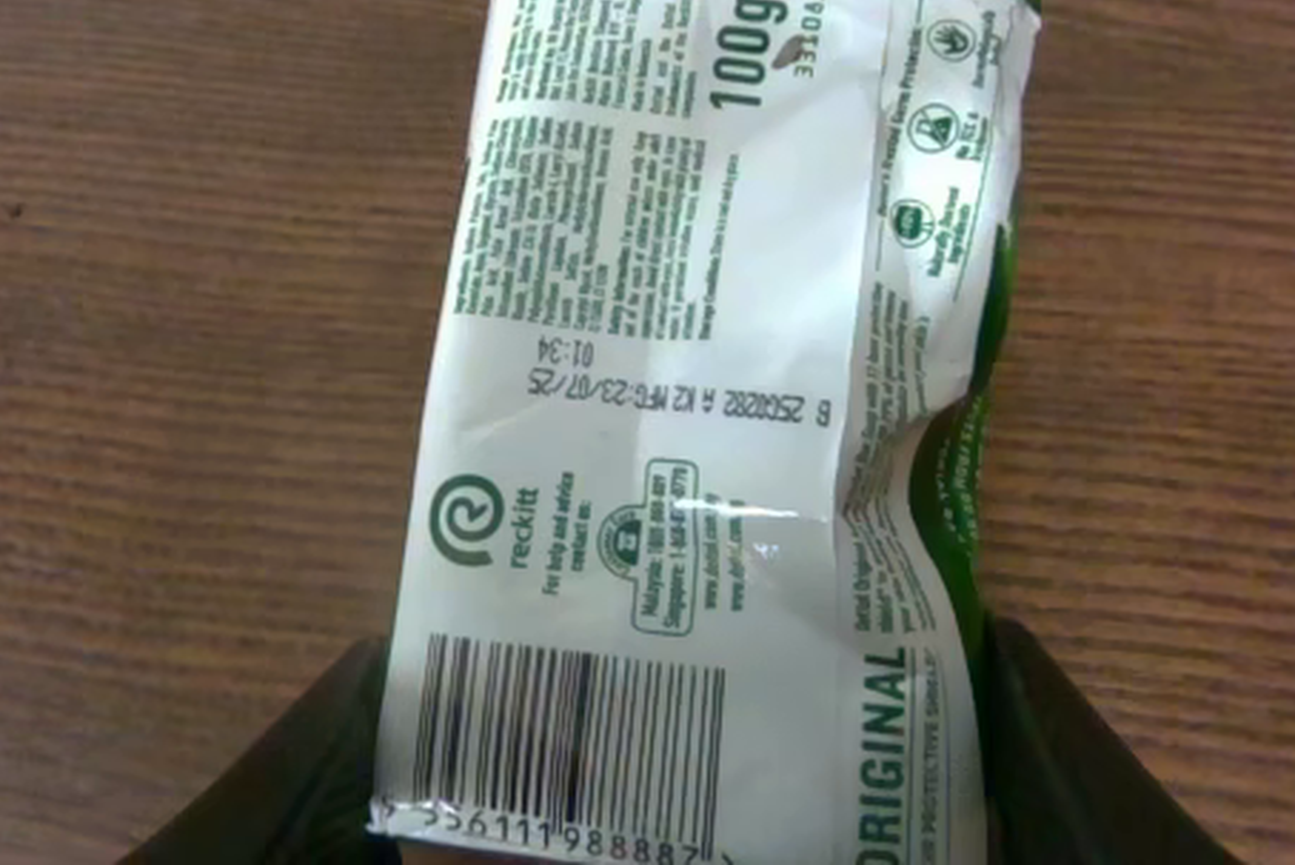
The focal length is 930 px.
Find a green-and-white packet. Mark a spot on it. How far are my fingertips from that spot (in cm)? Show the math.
Where the fingertips would meet: at (620, 688), depth ~ 9.5 cm
Green-and-white packet: at (677, 697), depth ~ 7.1 cm
Ahead = object depth - fingertip depth = 7.1 - 9.5 = -2.4 cm
Right of the fingertips ~ 0.4 cm
Down from the fingertips ~ -0.8 cm
Distance = sqrt(ahead**2 + right**2 + down**2) = sqrt((-2.4)**2 + 0.4**2 + (-0.8)**2) = 2.6 cm
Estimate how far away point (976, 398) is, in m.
0.081
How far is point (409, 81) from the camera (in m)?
0.127
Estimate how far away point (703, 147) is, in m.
0.082
